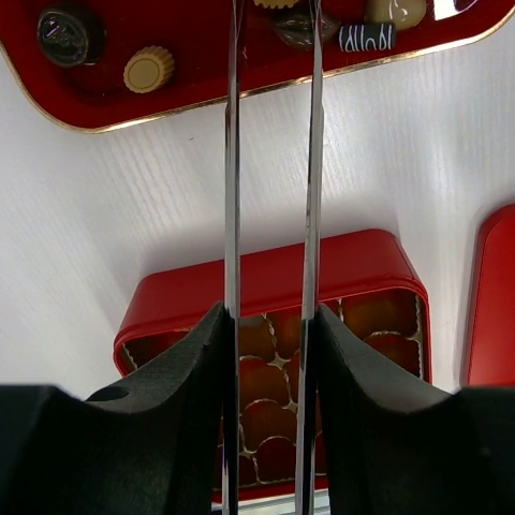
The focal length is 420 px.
Tell me whether the jaws would still fall short of the dark round at pixel [70, 31] once pushed 180 mm along their axis. (yes/no)
no
How far do the fingertips need to slide left or right to match up with the dark round at pixel [70, 31]? Answer in mm.
91 mm to the left
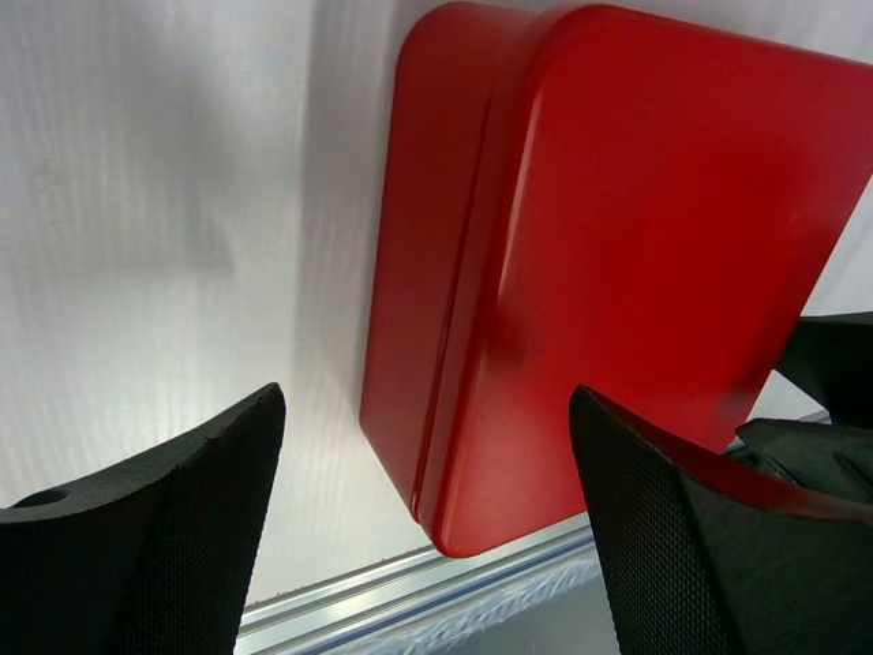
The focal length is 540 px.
Tell me whether the jaws would still fall short of the red box at pixel [622, 190] once pushed 19 mm along their axis. (yes/no)
yes
How far do the fingertips need to slide left or right to match up with the red box at pixel [622, 190]? Answer in mm.
54 mm to the right
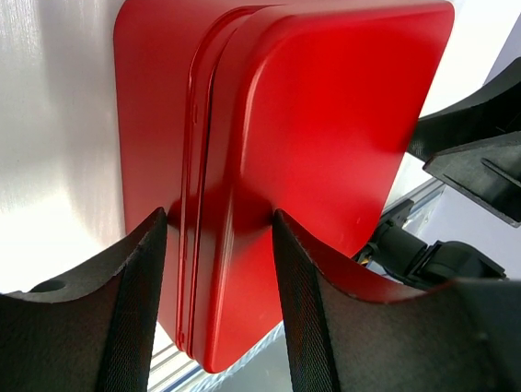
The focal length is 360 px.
How far do the fingertips need to slide left or right to match up with the red box at pixel [268, 97]? Answer in mm.
16 mm to the right
